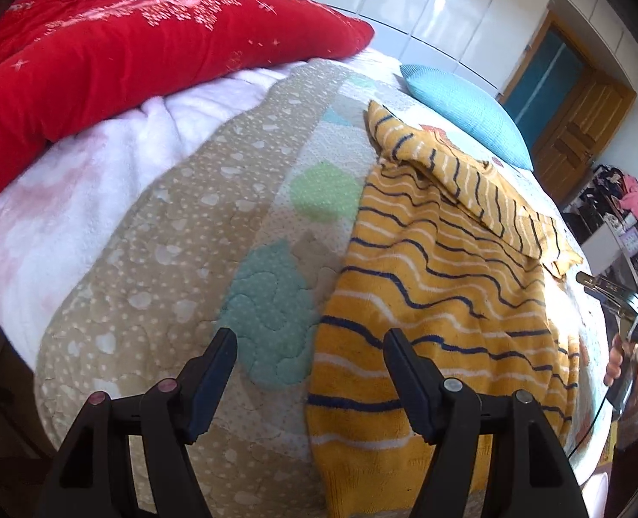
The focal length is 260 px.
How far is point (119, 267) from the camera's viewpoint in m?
0.123

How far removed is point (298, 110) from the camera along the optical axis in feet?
0.999

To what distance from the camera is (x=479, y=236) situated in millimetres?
263

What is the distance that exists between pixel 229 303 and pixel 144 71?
280 mm

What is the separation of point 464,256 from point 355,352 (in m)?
0.163

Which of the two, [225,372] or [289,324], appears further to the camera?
[289,324]

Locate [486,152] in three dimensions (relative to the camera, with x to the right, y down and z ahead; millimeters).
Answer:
(411, -259, 510)

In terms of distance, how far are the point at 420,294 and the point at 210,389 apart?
0.509 feet

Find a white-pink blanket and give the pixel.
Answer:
(78, 199)

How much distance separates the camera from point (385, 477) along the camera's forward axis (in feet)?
0.309

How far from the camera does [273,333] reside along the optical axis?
13.5 cm

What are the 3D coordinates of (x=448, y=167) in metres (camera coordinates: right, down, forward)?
(0.153, -0.109, 0.271)

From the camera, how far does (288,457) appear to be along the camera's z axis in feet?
0.336

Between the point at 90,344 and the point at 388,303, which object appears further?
the point at 388,303

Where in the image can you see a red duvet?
(120, 57)

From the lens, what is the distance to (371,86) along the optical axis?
0.470m

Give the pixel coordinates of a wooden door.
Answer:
(583,117)

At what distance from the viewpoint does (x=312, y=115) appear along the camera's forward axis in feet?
1.011

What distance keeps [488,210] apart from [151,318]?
0.354 meters

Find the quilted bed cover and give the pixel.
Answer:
[227, 241]

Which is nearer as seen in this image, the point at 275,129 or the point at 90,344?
the point at 90,344
